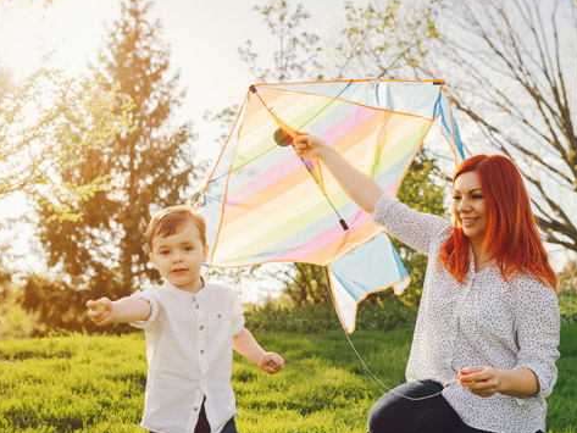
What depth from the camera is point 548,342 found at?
2.18 m

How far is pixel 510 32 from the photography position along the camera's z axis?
13.8 m

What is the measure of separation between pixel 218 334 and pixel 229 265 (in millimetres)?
740

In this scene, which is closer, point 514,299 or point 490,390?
point 490,390

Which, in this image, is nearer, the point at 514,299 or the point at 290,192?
the point at 514,299

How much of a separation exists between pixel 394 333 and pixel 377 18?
6323mm

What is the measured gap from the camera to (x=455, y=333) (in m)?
2.47

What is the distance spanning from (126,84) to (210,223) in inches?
727

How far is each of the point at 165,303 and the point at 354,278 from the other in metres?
1.43

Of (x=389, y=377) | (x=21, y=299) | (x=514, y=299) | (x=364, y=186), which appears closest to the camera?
(x=514, y=299)

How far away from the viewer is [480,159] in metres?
2.57

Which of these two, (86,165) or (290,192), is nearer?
(290,192)

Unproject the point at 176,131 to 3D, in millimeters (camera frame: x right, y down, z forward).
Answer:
(-4208, -3228, 19780)

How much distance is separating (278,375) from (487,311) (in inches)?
138

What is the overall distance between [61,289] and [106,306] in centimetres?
1709

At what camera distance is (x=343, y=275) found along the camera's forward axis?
11.4 feet

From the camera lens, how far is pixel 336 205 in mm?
3391

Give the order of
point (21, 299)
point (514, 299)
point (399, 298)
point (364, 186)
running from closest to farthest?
point (514, 299) < point (364, 186) < point (399, 298) < point (21, 299)

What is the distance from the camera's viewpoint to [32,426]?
413 centimetres

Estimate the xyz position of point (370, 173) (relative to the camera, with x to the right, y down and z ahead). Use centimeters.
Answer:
(58, -30, 352)

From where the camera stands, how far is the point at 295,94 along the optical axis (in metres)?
3.12

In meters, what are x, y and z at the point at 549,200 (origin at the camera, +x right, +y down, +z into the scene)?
(7.40, -0.45, 13.85)

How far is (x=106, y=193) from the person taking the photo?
1816cm
